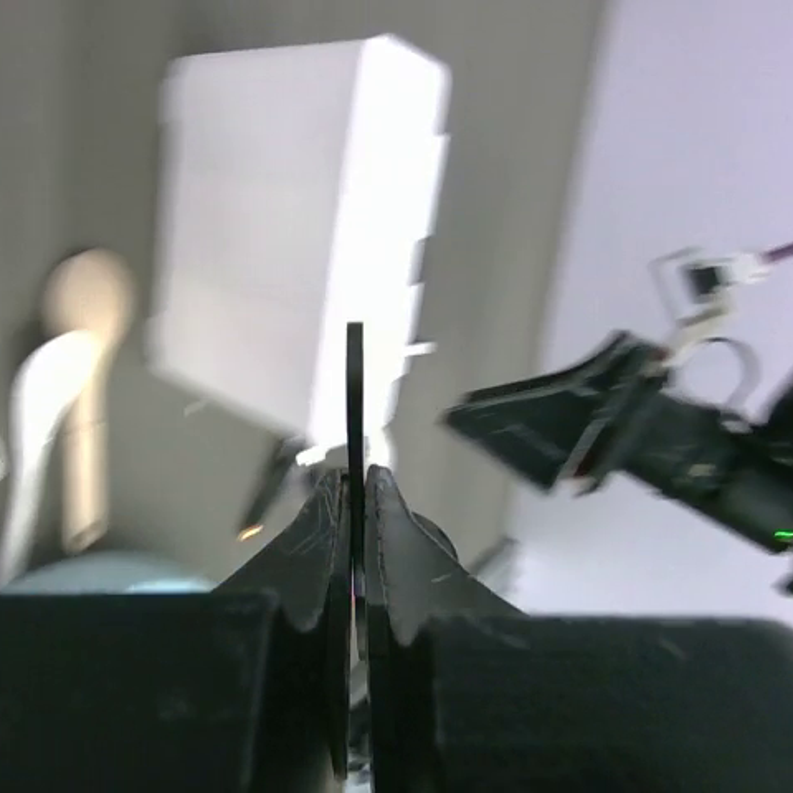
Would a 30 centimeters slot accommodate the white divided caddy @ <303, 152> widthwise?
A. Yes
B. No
A
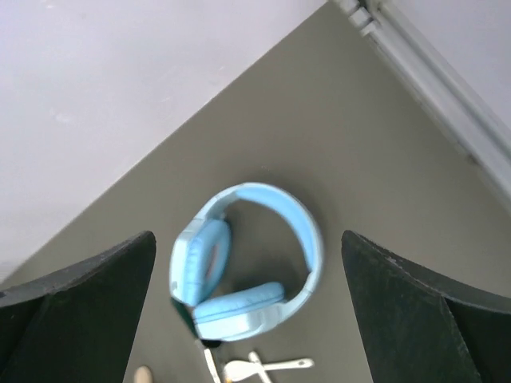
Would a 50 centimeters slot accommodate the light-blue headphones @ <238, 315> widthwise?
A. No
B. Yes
B
